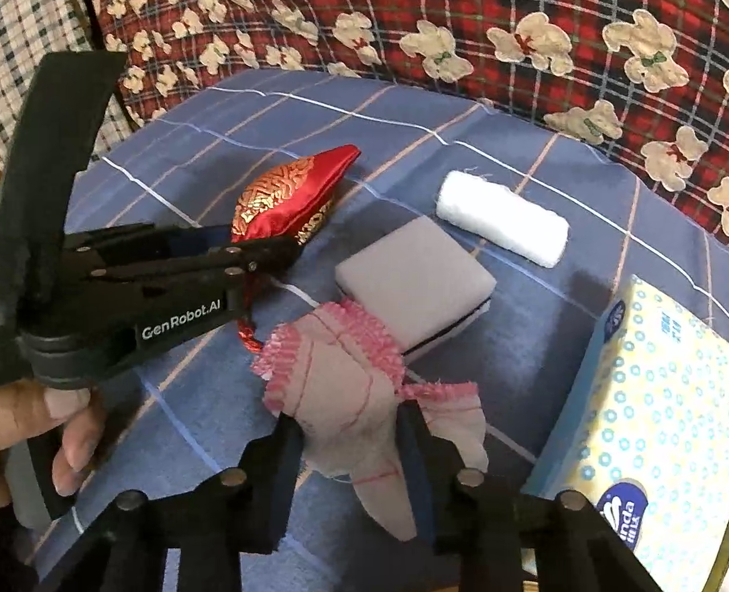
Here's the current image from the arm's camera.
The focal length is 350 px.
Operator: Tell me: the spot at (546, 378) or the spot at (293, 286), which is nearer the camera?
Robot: spot at (546, 378)
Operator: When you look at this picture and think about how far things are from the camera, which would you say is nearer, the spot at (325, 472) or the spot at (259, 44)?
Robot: spot at (325, 472)
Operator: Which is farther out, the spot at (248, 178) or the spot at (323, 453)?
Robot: spot at (248, 178)
